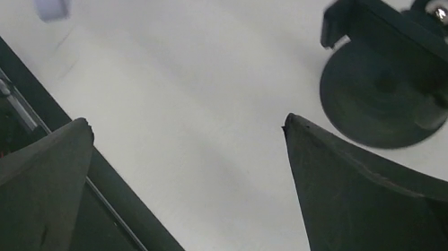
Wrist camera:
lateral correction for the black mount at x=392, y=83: Right 18.0cm.
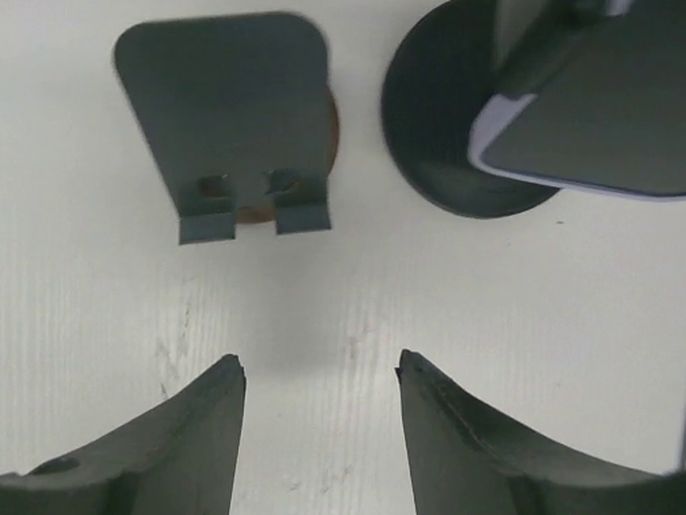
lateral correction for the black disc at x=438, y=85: Right 5.7cm.
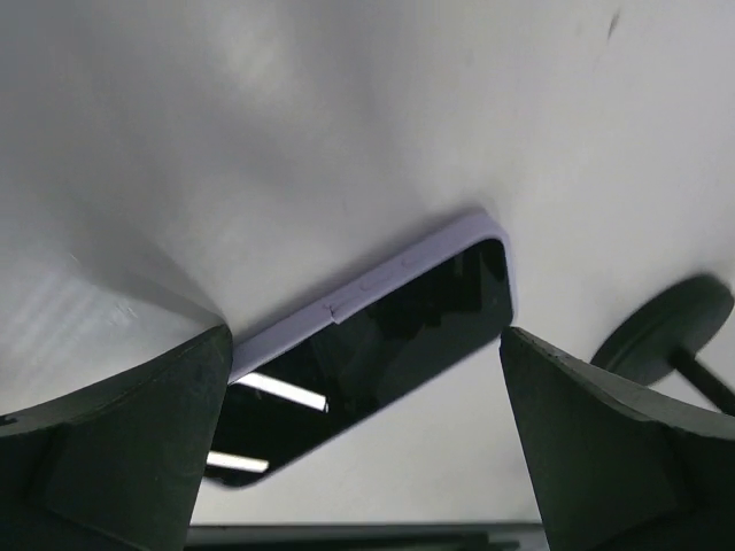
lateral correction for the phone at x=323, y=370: Left 1.6cm.
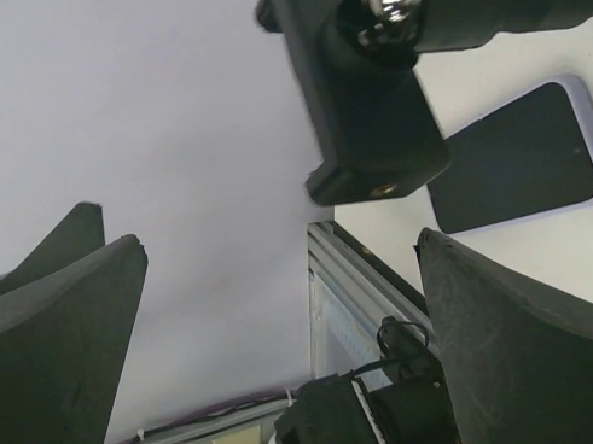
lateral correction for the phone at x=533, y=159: Right 15.0cm.
